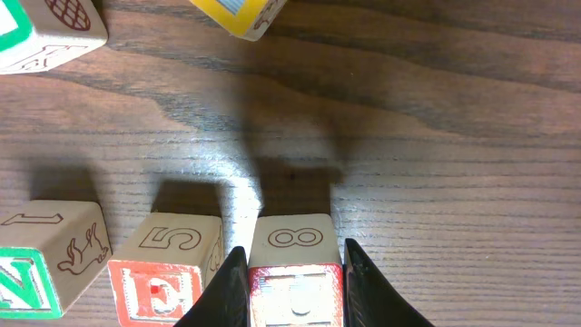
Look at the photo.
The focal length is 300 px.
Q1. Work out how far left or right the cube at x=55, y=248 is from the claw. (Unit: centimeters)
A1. 7.7 centimetres to the left

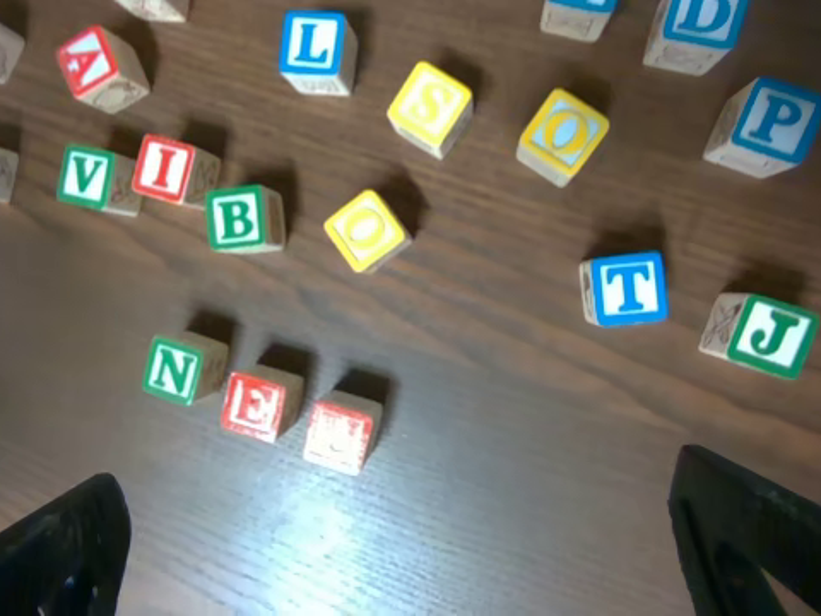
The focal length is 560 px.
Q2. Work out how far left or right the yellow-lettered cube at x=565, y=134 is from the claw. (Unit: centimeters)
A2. 8.0 centimetres to the right

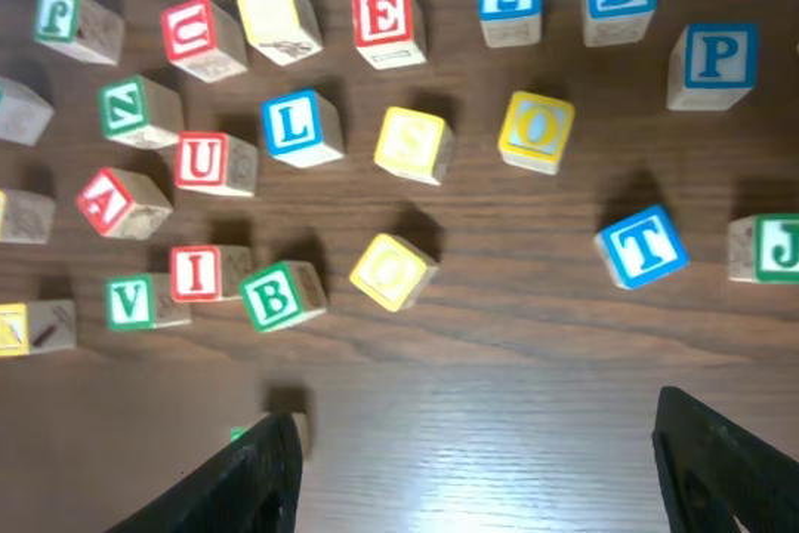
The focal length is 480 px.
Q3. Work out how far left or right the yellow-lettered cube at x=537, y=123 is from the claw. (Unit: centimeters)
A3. 3.5 centimetres to the right

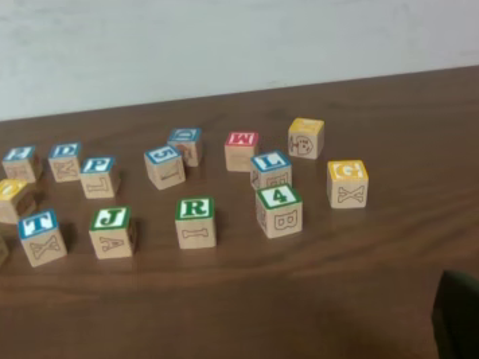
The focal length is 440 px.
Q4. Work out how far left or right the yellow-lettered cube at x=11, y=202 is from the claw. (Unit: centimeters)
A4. 17.6 centimetres to the left

